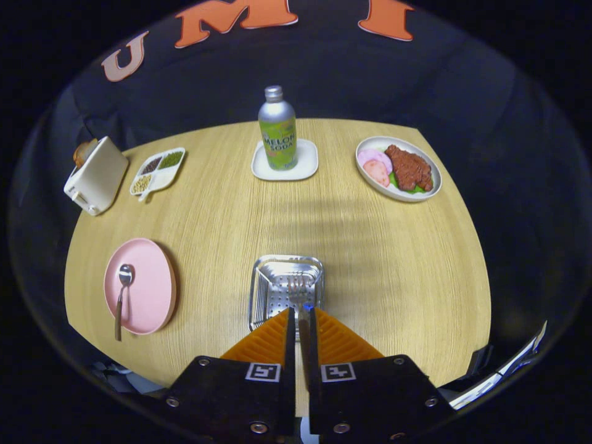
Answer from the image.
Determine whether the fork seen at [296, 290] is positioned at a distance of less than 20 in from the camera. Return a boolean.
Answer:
true
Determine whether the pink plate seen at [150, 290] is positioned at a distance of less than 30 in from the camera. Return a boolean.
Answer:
true
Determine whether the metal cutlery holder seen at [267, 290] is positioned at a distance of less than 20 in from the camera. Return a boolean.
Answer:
true
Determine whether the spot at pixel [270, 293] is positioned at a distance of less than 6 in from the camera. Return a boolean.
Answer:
false
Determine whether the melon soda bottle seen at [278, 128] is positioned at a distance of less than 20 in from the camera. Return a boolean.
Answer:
true
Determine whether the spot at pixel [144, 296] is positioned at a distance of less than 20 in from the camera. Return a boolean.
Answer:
true
